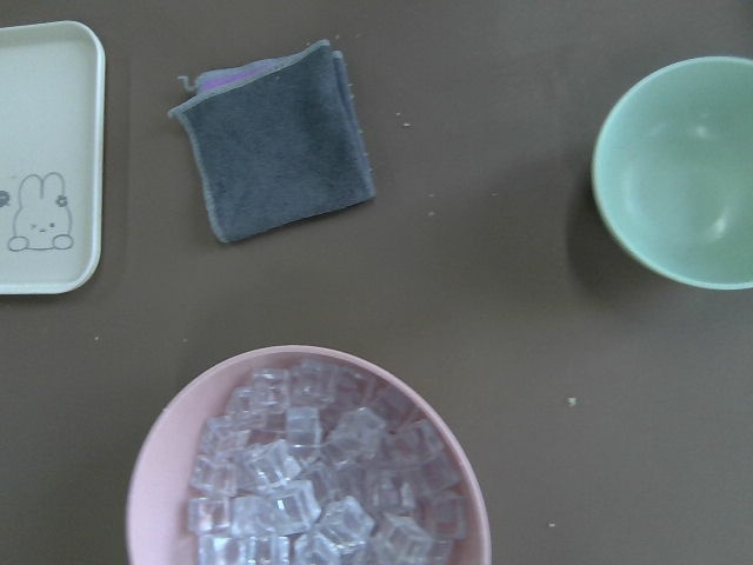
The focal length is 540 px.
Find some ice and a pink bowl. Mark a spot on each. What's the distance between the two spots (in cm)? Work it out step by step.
Ice: at (207, 512), depth ≈ 34.7 cm
Pink bowl: at (160, 540), depth ≈ 32.3 cm
Offset in the image plane ≈ 2.2 cm
Depth offset = 34.7 - 32.3 = 2.4 cm
Straight-line distance = sqrt(offset in the image plane^2 + depth offset^2) = sqrt(2.2^2 + 2.4^2) = 3.3 cm
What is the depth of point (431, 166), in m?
0.390
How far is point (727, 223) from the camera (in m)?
0.345
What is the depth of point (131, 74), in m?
0.437
